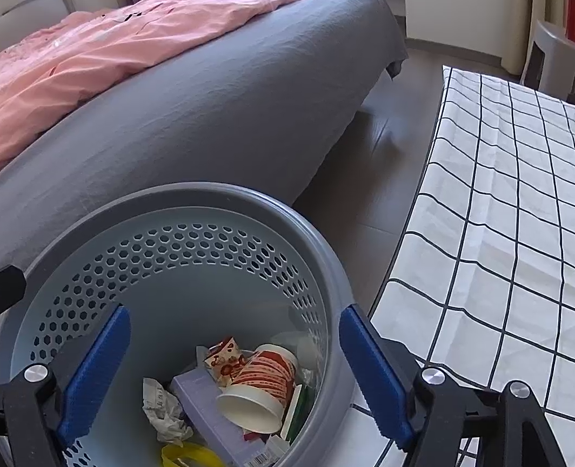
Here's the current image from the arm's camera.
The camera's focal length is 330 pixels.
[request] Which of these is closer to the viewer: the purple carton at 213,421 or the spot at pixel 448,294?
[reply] It's the spot at pixel 448,294.
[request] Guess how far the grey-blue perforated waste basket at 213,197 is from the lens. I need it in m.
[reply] The camera is 0.260 metres from the grey-blue perforated waste basket at 213,197.
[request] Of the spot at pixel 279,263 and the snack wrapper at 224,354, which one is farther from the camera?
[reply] The snack wrapper at 224,354, by depth.
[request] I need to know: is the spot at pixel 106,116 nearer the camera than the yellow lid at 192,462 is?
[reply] No.
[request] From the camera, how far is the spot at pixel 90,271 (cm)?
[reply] Roughly 26.8 centimetres from the viewpoint.
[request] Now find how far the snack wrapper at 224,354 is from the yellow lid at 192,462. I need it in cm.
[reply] That's roughly 14.0 centimetres.
